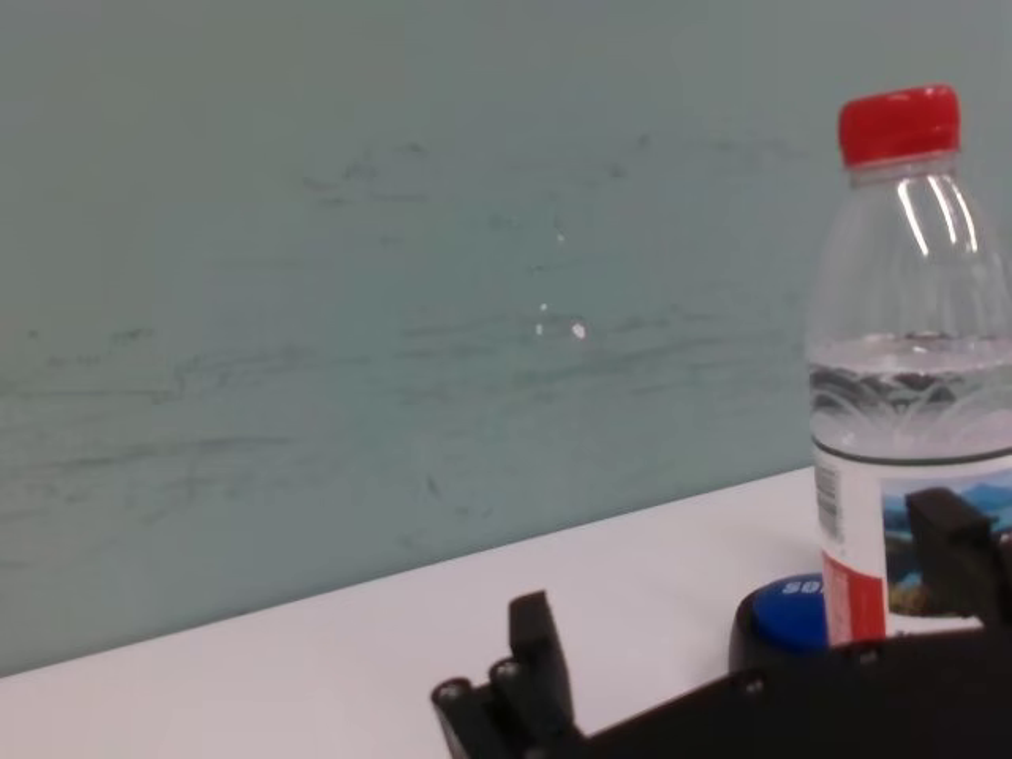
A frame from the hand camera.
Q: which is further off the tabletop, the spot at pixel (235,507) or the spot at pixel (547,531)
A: spot at pixel (235,507)
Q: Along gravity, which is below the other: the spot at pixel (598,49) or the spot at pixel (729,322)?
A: spot at pixel (729,322)
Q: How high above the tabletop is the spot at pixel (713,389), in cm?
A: 6.7
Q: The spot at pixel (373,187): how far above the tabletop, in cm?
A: 22.0
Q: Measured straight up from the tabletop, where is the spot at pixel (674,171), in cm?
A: 20.9
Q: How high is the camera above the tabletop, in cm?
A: 21.9
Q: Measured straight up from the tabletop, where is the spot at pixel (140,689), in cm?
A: 0.0
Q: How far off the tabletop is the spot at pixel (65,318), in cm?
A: 17.3
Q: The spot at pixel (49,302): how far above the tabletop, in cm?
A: 18.2
